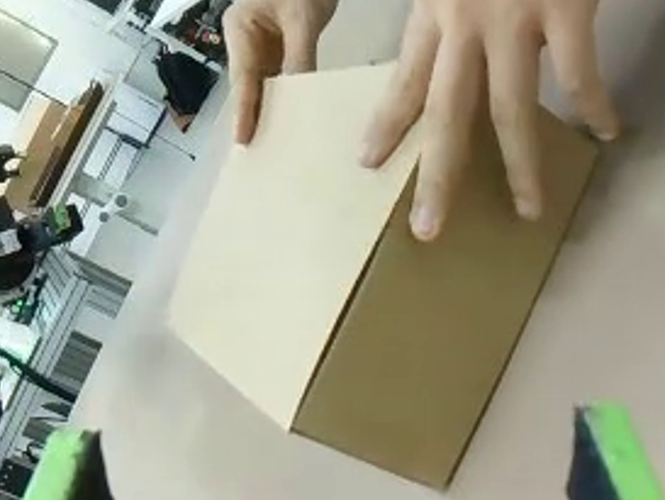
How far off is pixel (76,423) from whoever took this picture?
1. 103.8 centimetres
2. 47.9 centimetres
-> 1
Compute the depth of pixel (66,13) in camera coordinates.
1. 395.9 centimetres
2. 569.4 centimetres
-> 2
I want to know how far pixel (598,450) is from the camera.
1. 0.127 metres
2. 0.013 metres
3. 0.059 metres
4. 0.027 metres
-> 1
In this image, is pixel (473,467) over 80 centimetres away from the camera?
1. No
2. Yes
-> 1
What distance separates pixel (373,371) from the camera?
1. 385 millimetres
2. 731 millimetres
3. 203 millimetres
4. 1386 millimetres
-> 1
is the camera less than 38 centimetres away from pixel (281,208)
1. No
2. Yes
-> 1
